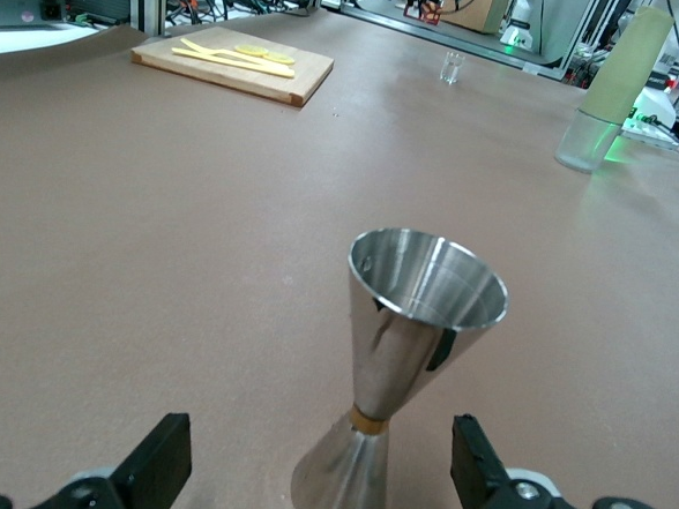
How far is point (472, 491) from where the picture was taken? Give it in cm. 12.2 cm.
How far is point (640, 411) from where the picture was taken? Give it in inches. 10.7 in.
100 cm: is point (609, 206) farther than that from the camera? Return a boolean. False
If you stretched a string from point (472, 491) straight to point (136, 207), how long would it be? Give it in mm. 293 mm.
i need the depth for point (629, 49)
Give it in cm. 61.5 cm.
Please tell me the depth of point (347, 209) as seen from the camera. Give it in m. 0.403 m.
